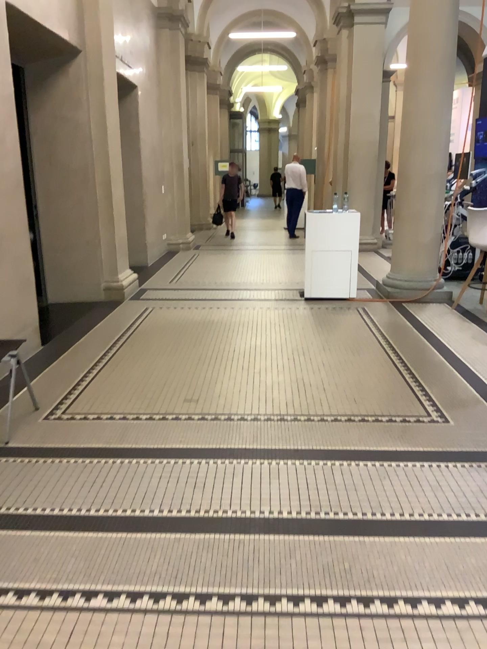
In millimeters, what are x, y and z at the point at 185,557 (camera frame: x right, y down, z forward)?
(-220, 924, 2086)

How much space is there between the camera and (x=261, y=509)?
239 cm

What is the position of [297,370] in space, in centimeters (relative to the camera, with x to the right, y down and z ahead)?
(41, 40, 409)

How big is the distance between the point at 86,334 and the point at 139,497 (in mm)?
2749

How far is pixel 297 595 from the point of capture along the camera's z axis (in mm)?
1886

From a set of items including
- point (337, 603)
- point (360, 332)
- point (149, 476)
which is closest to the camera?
point (337, 603)

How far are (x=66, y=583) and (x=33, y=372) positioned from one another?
7.92 feet

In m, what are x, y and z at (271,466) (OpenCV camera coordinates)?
(0.15, 0.75, 2.74)

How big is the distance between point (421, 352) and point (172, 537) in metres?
2.90

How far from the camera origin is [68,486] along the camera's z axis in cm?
257

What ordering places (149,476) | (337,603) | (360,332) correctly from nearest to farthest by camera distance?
(337,603)
(149,476)
(360,332)

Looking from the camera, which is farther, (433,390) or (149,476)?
(433,390)

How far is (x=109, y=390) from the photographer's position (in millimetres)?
3732

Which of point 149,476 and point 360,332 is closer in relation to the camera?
point 149,476

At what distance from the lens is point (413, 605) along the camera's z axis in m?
1.84

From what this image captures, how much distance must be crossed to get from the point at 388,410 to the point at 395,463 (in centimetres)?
64

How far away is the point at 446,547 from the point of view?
7.00 ft

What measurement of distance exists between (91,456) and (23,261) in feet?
6.64

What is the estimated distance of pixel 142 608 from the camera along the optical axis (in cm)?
184

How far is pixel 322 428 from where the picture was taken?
3.14 m

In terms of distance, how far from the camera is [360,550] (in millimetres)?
2123

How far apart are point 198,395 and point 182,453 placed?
2.60ft
